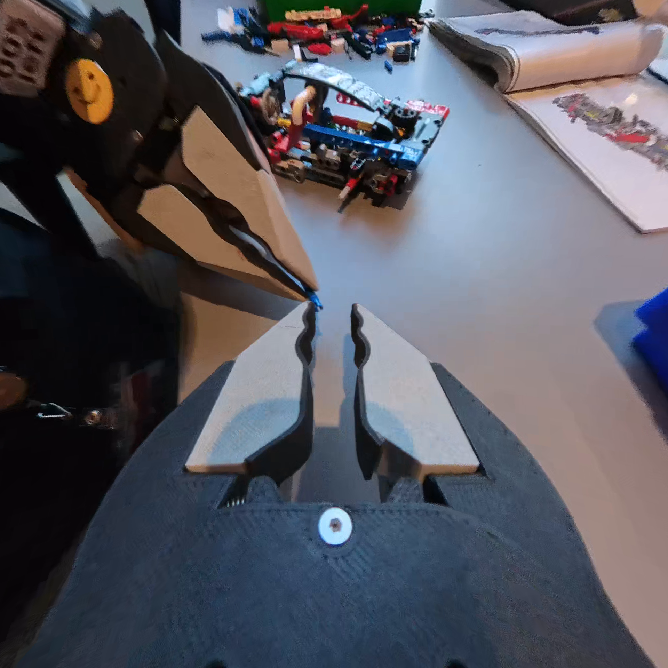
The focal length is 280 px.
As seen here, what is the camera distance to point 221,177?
0.139m

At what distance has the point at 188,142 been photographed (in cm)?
13.8

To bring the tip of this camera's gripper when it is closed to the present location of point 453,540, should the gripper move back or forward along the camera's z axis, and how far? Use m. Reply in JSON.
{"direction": "back", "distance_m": 0.105}

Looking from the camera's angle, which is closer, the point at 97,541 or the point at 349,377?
the point at 97,541

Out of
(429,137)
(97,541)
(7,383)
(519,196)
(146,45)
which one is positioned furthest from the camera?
(519,196)

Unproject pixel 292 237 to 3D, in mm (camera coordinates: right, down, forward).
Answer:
(-22, -50, 146)

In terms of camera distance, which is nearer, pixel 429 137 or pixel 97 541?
pixel 97 541

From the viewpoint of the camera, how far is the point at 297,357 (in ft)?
0.316

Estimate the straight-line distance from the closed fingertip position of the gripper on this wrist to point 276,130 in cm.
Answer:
22.4

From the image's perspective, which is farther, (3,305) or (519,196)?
(519,196)

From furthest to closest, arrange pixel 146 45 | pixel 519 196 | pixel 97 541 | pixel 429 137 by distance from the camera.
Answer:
pixel 519 196, pixel 429 137, pixel 146 45, pixel 97 541

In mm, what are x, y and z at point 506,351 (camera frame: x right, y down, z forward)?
(114, 11, 185)

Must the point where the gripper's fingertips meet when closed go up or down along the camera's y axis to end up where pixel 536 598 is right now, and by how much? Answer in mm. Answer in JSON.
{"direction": "down", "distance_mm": 54}

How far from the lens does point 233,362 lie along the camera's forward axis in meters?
0.094

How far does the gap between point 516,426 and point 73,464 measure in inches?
8.96

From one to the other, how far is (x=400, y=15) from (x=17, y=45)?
608mm

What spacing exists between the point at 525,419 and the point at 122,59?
27.8 centimetres

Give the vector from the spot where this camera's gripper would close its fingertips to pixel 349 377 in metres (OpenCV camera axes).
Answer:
(0.010, 0.041, 0.025)

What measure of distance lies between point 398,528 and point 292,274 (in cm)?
12.3

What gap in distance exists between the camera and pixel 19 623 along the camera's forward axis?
0.198m

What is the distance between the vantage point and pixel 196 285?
21.4 centimetres

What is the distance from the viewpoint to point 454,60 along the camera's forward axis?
403 millimetres

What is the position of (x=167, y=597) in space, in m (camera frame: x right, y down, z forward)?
(-0.025, 0.039, 0.041)

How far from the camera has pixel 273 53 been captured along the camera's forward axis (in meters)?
0.424

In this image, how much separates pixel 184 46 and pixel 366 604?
67.8 cm

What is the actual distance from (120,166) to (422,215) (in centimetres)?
21.6

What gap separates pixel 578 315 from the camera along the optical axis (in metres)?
0.197
